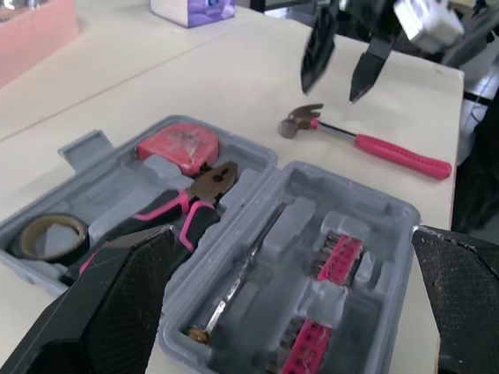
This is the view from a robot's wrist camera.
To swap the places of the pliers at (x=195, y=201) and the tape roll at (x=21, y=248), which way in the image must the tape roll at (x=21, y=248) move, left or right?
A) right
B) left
A)

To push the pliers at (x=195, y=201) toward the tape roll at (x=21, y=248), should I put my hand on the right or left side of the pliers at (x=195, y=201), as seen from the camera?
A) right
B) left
A)

